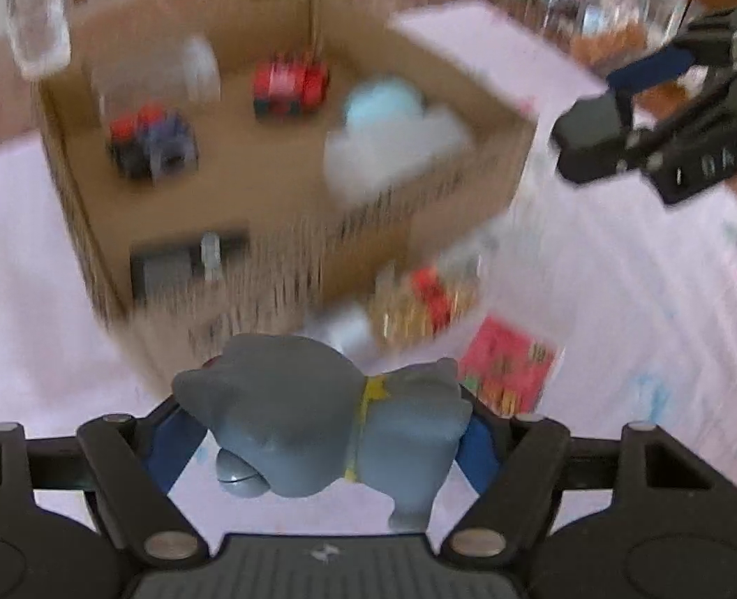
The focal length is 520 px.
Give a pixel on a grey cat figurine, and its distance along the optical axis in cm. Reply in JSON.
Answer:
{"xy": [323, 421], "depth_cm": 12.0}

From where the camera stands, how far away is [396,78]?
0.359 meters

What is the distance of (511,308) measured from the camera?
29.2 cm

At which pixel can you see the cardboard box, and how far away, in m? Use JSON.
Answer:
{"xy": [302, 241], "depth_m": 0.213}

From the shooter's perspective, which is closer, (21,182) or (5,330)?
(5,330)

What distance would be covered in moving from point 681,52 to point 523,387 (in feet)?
0.654

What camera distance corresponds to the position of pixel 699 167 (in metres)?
0.147

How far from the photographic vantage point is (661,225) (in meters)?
0.342

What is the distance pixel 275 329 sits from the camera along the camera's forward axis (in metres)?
0.251

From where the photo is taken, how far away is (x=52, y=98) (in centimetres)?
30.2

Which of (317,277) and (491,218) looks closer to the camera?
(317,277)

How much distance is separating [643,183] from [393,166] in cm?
23.0

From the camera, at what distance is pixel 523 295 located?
0.298 metres

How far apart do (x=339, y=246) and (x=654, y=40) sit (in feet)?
1.347

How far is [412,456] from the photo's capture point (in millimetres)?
121

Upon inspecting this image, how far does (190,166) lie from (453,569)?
311 mm

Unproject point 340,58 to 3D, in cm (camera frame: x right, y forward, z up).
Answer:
(-2.1, 40.5, 20.3)

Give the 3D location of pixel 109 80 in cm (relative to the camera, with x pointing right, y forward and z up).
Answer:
(-17.6, 30.1, 14.9)

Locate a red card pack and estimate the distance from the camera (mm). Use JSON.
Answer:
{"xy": [509, 359], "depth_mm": 262}

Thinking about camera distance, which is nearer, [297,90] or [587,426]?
[587,426]
